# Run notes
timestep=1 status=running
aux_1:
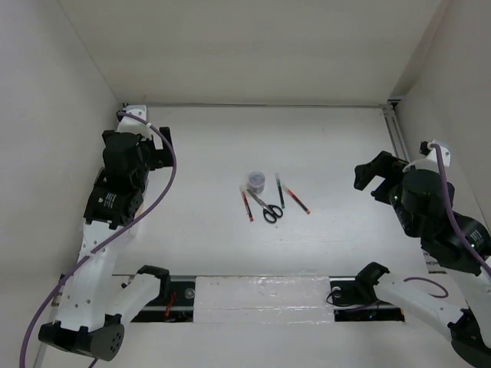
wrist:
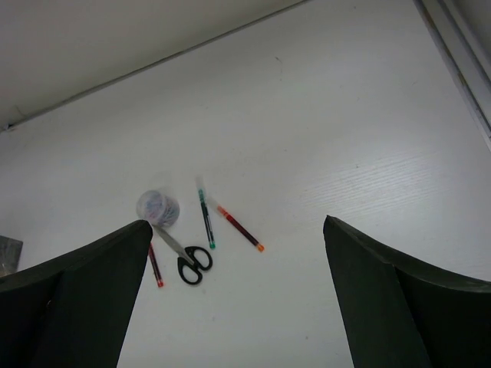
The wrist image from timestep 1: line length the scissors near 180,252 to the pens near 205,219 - 74 mm.
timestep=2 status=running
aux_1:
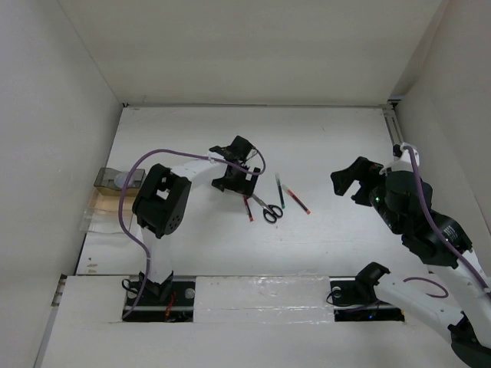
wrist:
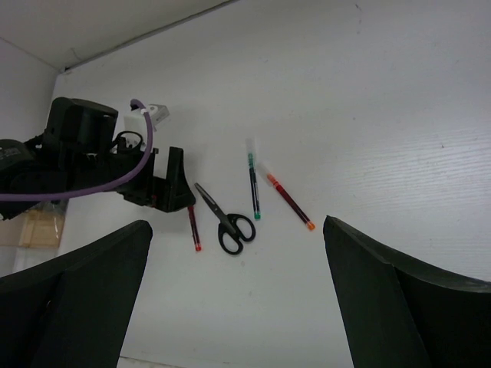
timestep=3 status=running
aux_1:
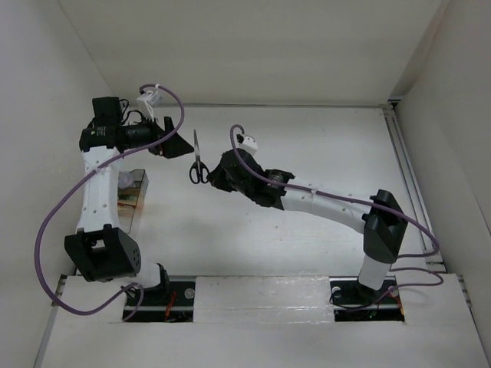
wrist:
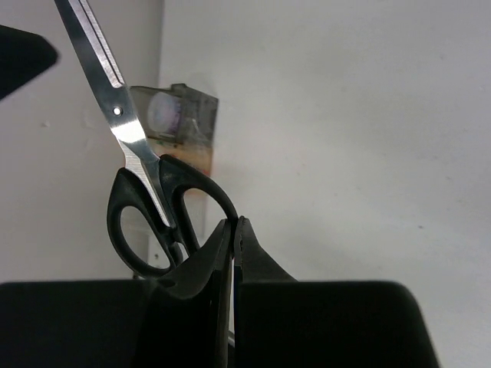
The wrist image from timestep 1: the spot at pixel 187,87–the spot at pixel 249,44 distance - 163 mm.
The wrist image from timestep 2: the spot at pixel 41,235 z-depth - 637 mm.
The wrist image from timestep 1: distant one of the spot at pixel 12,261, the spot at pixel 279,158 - The spot at pixel 12,261.
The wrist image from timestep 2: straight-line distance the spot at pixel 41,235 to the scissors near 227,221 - 431 mm.
